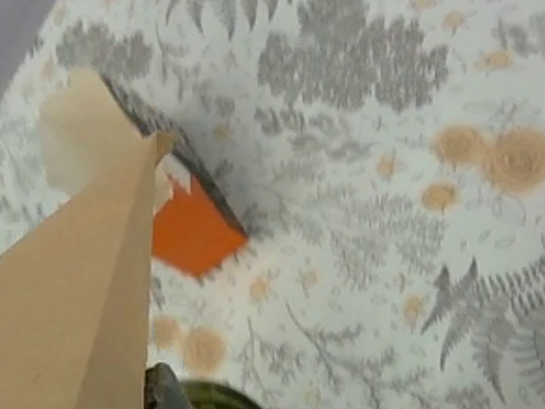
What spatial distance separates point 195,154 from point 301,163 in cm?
9.7

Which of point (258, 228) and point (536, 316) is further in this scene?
point (258, 228)

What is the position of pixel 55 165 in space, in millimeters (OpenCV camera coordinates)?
(-157, -29, 520)

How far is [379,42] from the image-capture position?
0.601 meters

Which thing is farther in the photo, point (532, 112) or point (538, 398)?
point (532, 112)

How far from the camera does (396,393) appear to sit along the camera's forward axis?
1.684 feet

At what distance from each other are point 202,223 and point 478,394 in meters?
0.220

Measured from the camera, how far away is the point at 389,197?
560 mm

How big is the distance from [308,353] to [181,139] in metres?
0.221

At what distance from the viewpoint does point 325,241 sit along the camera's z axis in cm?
56.6

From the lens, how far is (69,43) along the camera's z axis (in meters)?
0.725

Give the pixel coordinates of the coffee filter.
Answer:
(27, 348)

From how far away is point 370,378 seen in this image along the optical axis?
0.522 meters

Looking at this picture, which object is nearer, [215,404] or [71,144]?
[215,404]

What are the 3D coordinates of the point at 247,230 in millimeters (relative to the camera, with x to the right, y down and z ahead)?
(-21, 21, 592)

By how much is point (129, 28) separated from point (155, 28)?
30 millimetres

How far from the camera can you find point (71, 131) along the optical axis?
523 mm

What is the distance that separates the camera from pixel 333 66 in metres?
0.609
